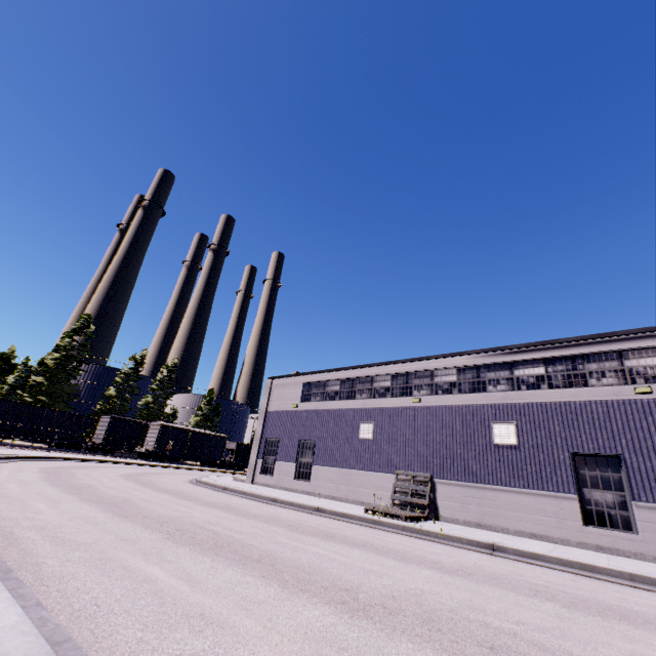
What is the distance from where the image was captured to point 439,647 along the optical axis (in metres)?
3.58

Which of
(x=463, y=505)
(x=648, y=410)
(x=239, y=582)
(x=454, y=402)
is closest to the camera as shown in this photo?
(x=239, y=582)

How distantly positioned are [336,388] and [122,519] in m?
15.2

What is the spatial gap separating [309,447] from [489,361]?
40.6 ft

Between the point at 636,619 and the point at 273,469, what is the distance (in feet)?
66.4

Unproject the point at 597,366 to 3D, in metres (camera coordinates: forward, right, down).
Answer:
(13.41, 11.00, 1.57)

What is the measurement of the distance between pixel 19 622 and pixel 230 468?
55061 millimetres

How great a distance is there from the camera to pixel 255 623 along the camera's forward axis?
356 centimetres

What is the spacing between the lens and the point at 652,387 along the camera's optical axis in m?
12.0

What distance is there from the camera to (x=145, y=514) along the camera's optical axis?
8.87 meters

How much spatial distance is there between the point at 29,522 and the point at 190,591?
4758mm

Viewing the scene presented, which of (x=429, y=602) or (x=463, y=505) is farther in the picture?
(x=463, y=505)

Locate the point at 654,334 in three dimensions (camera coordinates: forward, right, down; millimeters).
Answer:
(12531, 12473, 255)

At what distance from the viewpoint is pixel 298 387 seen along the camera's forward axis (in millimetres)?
24219

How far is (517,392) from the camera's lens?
583 inches

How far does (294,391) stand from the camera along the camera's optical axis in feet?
80.0

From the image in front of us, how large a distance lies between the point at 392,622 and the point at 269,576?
2.05 m

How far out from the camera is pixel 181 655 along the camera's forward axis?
9.24 feet

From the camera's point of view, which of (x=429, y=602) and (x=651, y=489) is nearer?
(x=429, y=602)

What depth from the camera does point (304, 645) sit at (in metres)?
3.25

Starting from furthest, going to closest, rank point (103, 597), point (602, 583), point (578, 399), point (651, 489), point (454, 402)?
point (454, 402) → point (578, 399) → point (651, 489) → point (602, 583) → point (103, 597)

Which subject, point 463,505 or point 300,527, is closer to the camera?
point 300,527

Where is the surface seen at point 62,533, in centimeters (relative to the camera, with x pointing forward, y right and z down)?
(599, -486, 375)
